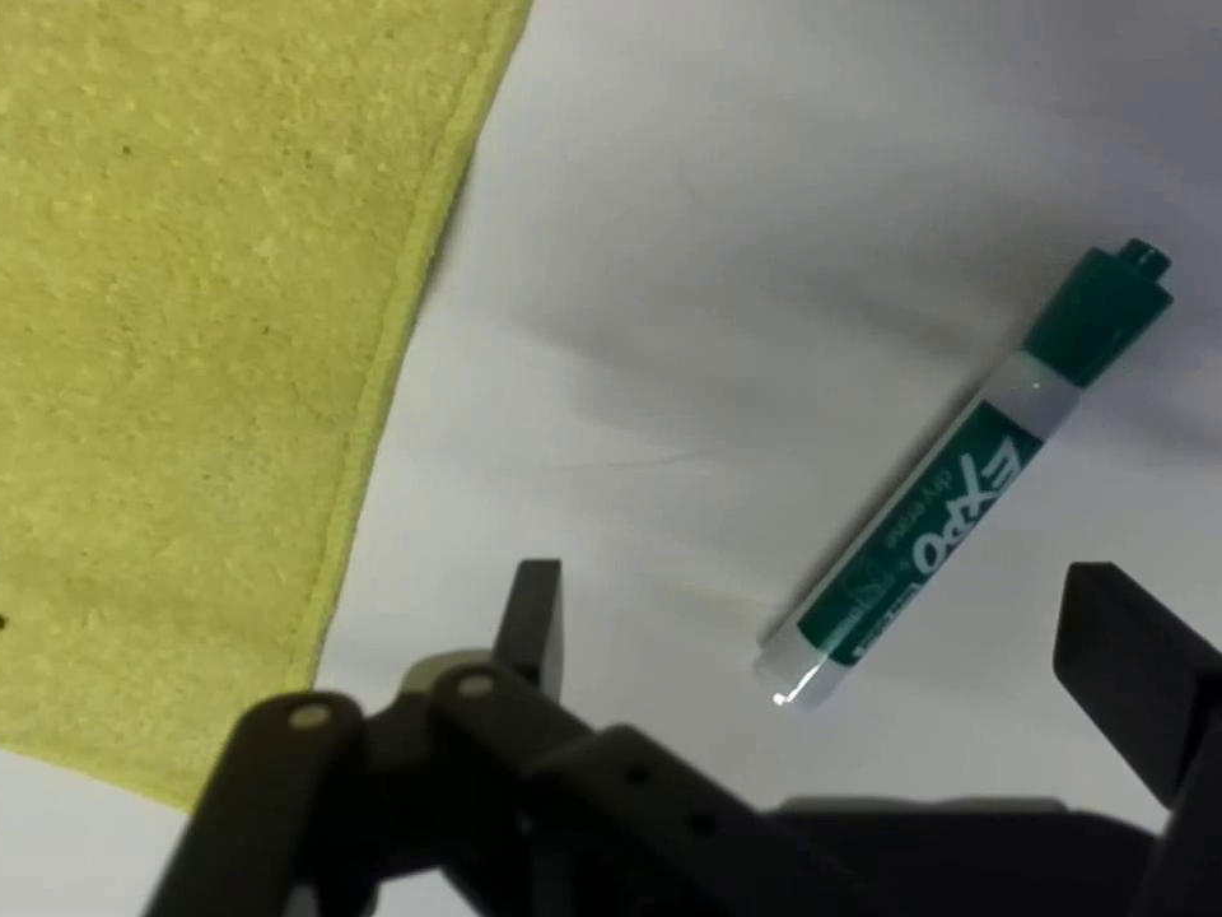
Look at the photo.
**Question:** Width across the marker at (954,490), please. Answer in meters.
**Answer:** around 0.018m

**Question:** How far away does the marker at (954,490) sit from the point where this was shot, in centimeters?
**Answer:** around 19.7cm

